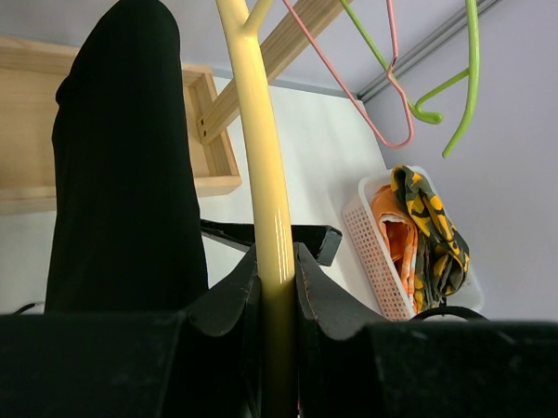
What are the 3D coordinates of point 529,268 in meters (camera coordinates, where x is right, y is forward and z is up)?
(0.529, 0.762, -0.126)

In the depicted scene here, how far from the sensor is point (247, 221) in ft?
2.17

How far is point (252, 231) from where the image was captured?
23.6 centimetres

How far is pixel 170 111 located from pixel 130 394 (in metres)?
0.19

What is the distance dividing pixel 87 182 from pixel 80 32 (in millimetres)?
524

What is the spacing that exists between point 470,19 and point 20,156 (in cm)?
55.2

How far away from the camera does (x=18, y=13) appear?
522 mm

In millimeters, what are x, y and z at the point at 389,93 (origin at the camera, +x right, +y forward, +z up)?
(303, 988, 317)

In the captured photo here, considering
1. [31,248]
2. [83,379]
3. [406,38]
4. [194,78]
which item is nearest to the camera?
[83,379]

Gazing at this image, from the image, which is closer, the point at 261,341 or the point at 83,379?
the point at 83,379

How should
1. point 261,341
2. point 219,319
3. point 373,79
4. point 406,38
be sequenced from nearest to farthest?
point 219,319 → point 261,341 → point 406,38 → point 373,79

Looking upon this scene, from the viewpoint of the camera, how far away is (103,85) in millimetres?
208

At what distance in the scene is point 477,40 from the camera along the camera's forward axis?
29.7 centimetres

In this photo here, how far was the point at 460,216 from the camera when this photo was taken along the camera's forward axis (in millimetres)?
864

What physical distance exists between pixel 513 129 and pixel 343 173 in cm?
36.7

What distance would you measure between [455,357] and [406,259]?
695mm

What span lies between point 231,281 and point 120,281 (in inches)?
3.76

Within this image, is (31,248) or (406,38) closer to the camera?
(31,248)

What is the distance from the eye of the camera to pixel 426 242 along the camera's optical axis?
680mm

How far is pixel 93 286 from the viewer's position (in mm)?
174

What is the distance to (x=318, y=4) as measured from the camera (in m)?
0.40

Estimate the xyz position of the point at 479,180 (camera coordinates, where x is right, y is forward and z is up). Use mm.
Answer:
(458, 824, 65)

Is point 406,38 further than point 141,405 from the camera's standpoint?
Yes
